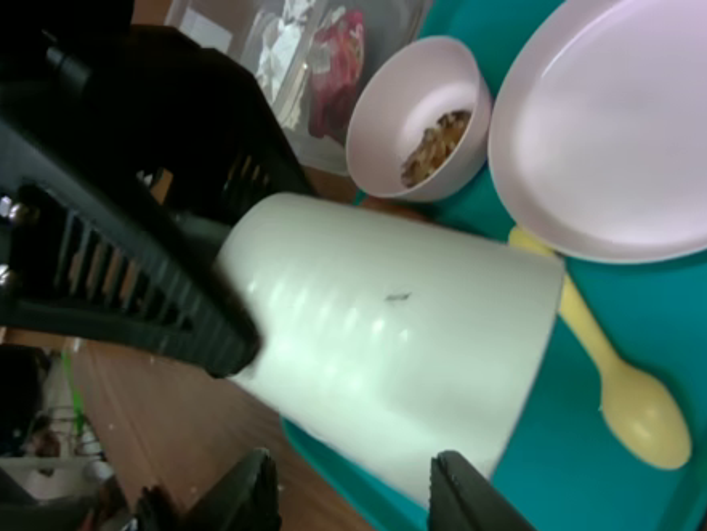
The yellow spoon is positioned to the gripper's right.
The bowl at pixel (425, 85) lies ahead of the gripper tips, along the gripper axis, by thirty-five centimetres.
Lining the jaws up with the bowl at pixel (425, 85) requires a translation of five centimetres right and five centimetres up.
